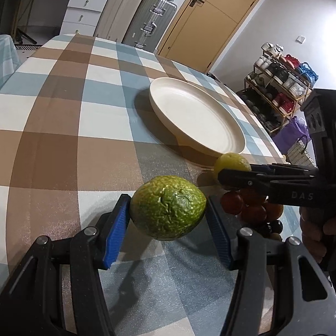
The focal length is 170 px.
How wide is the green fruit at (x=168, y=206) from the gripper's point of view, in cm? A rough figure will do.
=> roughly 4 cm
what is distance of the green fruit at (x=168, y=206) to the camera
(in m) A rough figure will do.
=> Somewhere near 0.10 m.
